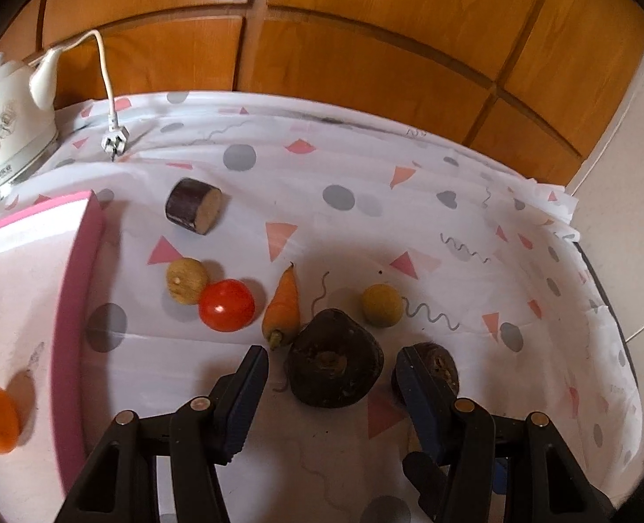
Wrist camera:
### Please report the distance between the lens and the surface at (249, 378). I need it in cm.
8.9 cm

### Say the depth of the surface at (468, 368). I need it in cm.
16.2 cm

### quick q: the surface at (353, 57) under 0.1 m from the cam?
no

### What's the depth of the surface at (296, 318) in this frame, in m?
0.142 m

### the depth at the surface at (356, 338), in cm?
12.4 cm

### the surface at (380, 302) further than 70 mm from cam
yes

